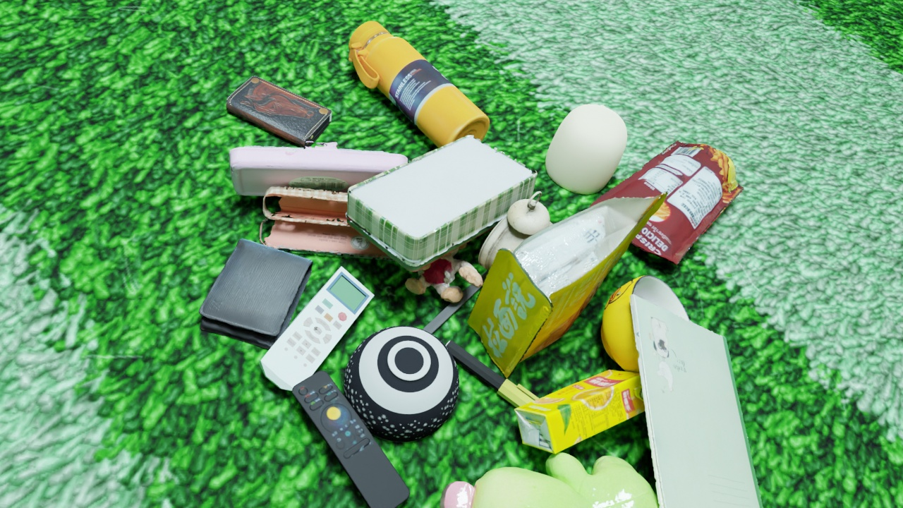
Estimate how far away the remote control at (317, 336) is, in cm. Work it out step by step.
Edges: (359, 281), (273, 382)
Actual span across the line of sight ≈ 14.1 cm
Apparent span = √((359 − 273)² + (382 − 281)²) = 133 px
Focal length ≈ 650 px
Depth = focal length × actual span / apparent span = 650 × 14.1 / 133 = 68.9 cm
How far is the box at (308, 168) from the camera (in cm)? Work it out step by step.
Edges: (230, 170), (407, 161)
Actual span across the line of sight ≈ 21.4 cm
Apparent span = √((407 − 230)² + (170 − 161)²) = 177 px
Depth = focal length × actual span / apparent span = 650 × 21.4 / 177 = 78.6 cm
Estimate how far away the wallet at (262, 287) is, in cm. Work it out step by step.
Edges: (274, 248), (233, 338)
Actual span across the line of sight ≈ 10.8 cm
Apparent span = √((274 − 233)² + (338 − 248)²) = 99 px
Depth = focal length × actual span / apparent span = 650 × 10.8 / 99 = 70.9 cm
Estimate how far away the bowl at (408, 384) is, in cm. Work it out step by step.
Edges: (343, 384), (459, 384)
Actual span across the line of sight ≈ 11.8 cm
Apparent span = 459 − 343 = 116 px
Depth = focal length × actual span / apparent span = 650 × 11.8 / 116 = 66.1 cm
